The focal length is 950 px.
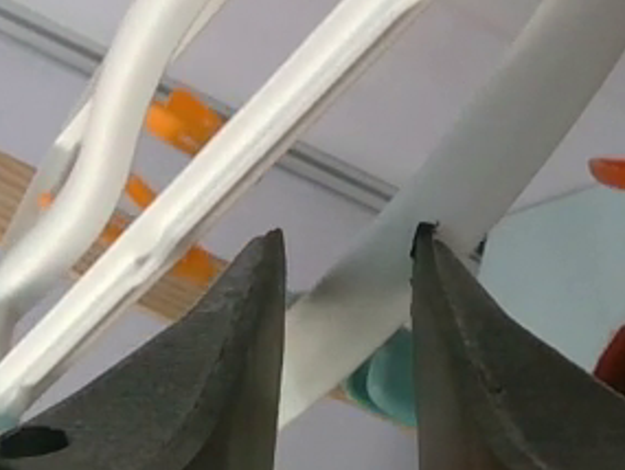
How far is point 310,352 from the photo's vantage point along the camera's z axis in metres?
0.158

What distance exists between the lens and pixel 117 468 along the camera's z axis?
68 mm

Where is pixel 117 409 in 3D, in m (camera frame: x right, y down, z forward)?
(-0.017, 0.015, 0.084)

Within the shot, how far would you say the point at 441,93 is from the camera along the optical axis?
0.845 meters

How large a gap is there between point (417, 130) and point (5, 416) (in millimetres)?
685

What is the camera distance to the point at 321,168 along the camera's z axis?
3.428 ft

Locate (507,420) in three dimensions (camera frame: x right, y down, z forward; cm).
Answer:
(1.6, 1.5, 8.0)

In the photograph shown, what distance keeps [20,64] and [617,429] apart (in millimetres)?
926

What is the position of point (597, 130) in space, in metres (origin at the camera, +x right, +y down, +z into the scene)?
(0.253, -0.093, 0.824)

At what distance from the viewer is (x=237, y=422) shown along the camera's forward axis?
0.088 m

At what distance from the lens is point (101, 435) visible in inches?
3.03

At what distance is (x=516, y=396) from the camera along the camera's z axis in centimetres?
8.6

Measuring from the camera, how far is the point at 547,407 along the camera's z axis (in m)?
0.084

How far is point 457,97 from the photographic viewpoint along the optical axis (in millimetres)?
843
